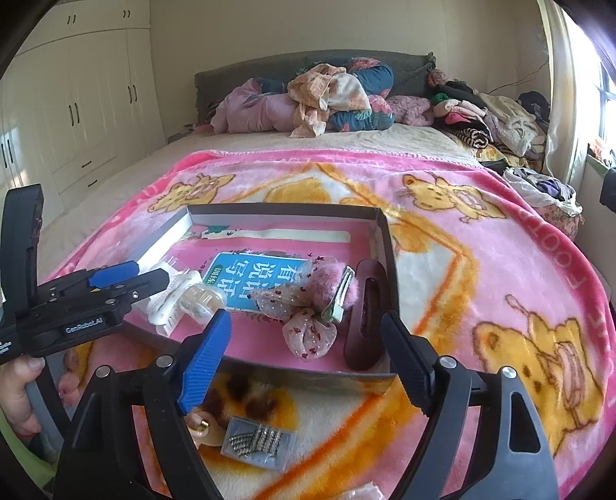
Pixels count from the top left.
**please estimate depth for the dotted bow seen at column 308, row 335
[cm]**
16.1

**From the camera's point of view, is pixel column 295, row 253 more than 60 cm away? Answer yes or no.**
no

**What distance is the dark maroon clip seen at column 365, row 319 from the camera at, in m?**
0.179

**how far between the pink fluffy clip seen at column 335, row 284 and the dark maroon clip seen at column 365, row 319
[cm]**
4.1

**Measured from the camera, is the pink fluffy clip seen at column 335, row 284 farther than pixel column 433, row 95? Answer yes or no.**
no

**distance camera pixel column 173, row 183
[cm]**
56.6

